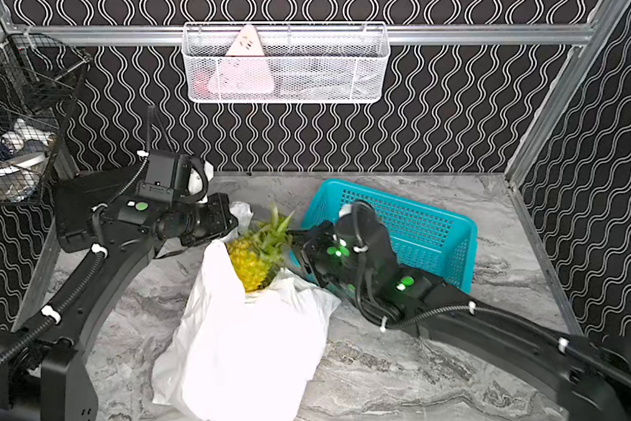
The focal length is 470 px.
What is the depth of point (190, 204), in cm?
72.3
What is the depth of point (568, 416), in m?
0.450
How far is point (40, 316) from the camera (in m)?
0.473
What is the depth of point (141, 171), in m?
0.657
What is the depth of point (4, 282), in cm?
97.2
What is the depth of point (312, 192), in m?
1.167
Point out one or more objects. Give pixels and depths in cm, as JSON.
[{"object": "black wire mesh basket", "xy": [2, 142], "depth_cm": 85.8}, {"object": "pink triangular card", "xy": [244, 67], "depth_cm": 91.2}]
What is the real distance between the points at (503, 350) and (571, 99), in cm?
80.4
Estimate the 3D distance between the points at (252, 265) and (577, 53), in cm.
81.5
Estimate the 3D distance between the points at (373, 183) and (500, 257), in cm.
34.7
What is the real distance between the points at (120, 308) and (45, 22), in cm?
60.6
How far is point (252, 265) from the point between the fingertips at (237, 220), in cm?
9.2
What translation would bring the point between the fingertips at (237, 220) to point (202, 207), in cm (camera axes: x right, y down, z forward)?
-4.9, -2.1, -10.9
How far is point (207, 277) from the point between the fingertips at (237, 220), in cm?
13.1
